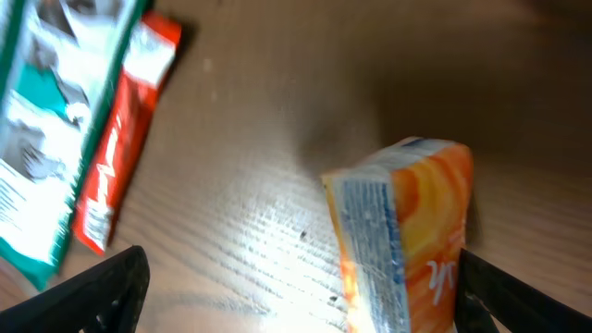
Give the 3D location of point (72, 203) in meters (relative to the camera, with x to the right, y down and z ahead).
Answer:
(-0.145, 0.025, 0.195)

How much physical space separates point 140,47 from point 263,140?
0.276ft

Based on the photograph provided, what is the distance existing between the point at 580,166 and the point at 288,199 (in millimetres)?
131

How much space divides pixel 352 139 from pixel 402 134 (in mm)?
24

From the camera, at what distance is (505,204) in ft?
0.444

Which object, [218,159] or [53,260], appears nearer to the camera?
[218,159]

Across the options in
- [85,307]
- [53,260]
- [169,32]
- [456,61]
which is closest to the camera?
[85,307]

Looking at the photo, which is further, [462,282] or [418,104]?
[418,104]

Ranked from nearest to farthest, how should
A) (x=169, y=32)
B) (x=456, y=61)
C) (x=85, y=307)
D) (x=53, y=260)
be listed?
1. (x=85, y=307)
2. (x=456, y=61)
3. (x=169, y=32)
4. (x=53, y=260)

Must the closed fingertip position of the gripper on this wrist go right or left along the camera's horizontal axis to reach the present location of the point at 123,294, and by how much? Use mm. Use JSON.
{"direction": "left", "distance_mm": 44}

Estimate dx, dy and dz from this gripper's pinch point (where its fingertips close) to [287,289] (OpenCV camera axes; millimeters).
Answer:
(-3, 36, 76)

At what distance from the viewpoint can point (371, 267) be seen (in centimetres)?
8.0

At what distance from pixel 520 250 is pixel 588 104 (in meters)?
0.068

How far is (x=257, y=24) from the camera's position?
0.517 ft

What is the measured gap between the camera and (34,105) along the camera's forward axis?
0.184m

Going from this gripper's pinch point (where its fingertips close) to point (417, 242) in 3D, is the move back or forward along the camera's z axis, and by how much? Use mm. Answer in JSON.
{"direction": "back", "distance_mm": 18}

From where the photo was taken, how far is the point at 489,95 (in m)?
0.132

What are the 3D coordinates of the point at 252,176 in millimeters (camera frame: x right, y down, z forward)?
(-22, 6, 168)

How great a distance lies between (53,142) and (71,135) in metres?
0.014

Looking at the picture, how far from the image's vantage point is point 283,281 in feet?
0.560

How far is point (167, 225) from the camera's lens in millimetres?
188

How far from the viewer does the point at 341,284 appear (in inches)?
6.34

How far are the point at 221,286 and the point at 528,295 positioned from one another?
0.159 meters

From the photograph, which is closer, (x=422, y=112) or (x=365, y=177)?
(x=365, y=177)

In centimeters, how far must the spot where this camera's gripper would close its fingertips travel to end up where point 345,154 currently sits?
7.5

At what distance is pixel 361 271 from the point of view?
0.270 feet

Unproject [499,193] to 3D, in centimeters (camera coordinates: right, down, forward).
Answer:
(9.4, 1.3, 13.5)
